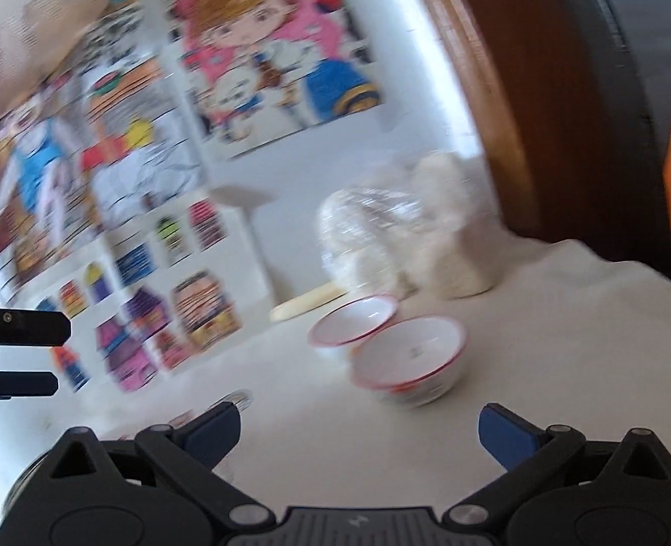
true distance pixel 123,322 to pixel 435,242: 16.9 in.
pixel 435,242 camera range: 14.1 in.
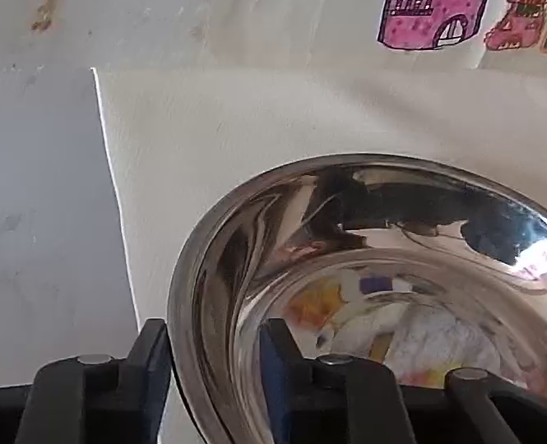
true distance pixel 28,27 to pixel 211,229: 6.3 in.
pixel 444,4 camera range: 13.3 in.
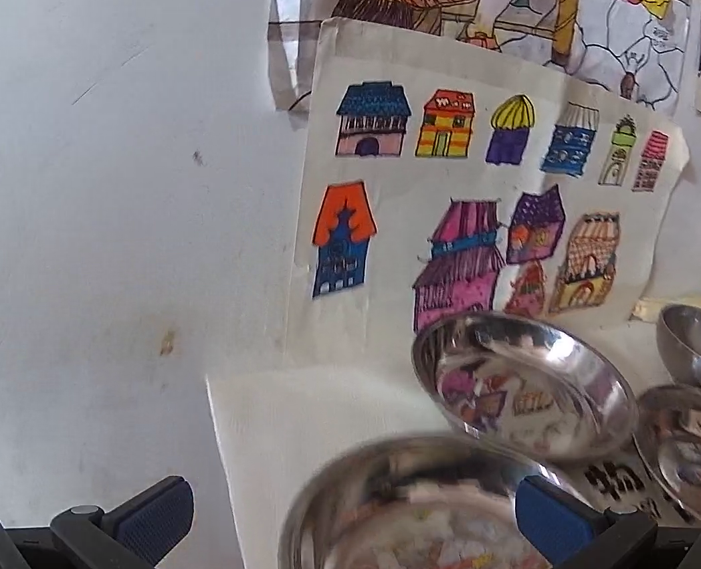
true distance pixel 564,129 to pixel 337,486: 12.1 in.
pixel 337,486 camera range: 9.0 in.
